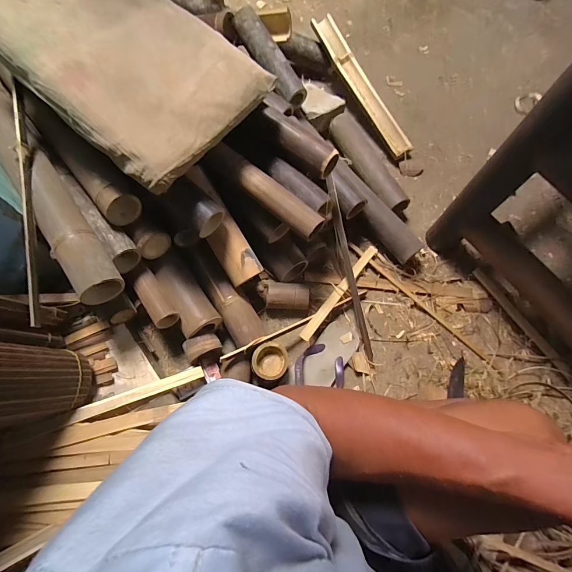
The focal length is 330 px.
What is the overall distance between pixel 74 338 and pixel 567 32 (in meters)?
1.637

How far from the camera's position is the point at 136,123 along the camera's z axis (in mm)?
513

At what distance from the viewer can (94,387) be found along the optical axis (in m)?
0.580

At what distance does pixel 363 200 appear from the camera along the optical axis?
29.24 inches

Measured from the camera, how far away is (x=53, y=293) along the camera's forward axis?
59.7 cm

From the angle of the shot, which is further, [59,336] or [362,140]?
[362,140]

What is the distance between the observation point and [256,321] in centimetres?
66.3

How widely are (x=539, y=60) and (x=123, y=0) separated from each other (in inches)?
45.60

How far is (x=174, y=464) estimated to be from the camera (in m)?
0.148

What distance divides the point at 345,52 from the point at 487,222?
0.611 m

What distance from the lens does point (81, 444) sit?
0.527 metres

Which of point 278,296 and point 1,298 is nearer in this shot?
point 1,298

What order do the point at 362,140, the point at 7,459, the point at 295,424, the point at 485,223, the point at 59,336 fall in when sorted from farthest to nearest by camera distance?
1. the point at 362,140
2. the point at 485,223
3. the point at 59,336
4. the point at 7,459
5. the point at 295,424

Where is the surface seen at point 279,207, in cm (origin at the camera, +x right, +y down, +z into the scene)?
(-1.3, -14.0, 60.7)

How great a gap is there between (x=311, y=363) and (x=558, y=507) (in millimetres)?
479

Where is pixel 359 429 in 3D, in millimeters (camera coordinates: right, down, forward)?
(62, 123, 271)

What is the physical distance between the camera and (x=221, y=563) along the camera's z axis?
8.5 cm

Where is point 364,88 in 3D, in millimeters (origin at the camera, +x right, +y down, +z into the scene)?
(211, -531, 948)

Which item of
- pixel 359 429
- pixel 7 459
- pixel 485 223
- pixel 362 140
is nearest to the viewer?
pixel 359 429

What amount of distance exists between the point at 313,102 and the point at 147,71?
0.481 meters

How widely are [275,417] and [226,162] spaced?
53.9 centimetres

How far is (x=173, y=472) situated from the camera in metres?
0.141

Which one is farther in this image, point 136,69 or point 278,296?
point 278,296
